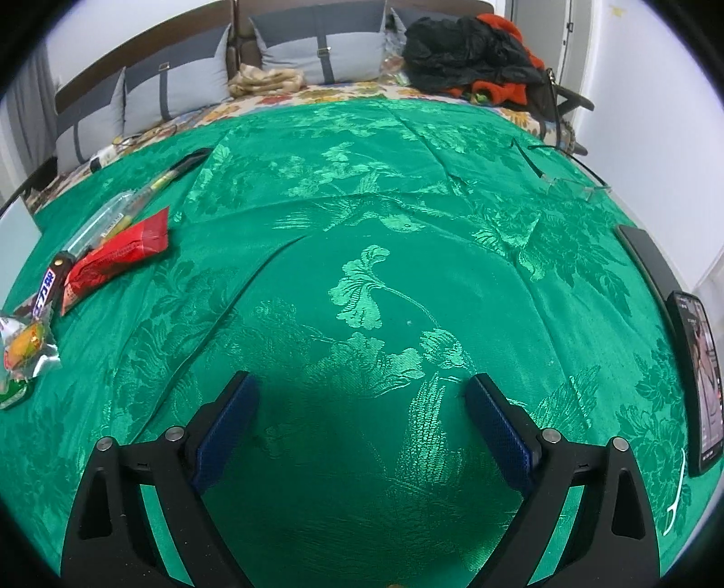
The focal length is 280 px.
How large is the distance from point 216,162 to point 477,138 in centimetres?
32.7

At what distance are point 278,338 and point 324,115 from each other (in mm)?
371

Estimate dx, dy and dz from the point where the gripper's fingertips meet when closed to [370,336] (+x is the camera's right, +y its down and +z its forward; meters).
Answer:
(0.005, -0.019, 0.003)

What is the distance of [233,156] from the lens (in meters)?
0.269

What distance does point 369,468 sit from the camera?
0.096 metres

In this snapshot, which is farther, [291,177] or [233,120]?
[233,120]

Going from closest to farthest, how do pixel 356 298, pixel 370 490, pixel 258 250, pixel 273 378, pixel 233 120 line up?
pixel 370 490 < pixel 273 378 < pixel 356 298 < pixel 258 250 < pixel 233 120

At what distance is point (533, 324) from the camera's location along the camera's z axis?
0.133m

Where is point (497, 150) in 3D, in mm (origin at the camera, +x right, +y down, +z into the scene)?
(173, -184, 280)

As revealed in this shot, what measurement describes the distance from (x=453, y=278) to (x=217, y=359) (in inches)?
5.27

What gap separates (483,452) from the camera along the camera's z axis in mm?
97

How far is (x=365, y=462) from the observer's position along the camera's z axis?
0.098 meters

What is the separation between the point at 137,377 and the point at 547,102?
4.272 ft

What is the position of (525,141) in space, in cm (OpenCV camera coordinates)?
(25.6, -24.3, 32.2)

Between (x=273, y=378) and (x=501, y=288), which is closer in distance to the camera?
(x=273, y=378)

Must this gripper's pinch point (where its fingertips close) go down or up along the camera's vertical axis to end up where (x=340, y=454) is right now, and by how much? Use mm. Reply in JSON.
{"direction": "down", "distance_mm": 26}

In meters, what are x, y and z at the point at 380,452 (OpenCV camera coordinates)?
(0.009, 0.061, 0.100)

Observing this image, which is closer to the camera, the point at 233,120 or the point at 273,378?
the point at 273,378

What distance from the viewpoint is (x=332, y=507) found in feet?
0.282

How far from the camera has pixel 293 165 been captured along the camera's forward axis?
0.241 metres

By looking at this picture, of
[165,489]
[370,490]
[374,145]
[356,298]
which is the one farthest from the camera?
[374,145]

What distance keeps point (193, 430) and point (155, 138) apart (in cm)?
106.8

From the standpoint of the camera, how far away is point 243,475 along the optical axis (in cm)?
9.2

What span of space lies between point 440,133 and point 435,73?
78.0 centimetres

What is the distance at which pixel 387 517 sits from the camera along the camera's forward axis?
0.083 meters

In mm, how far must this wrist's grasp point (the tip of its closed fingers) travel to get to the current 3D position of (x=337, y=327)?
26

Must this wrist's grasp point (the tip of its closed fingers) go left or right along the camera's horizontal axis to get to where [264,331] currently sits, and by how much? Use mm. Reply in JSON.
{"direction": "left", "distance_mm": 48}
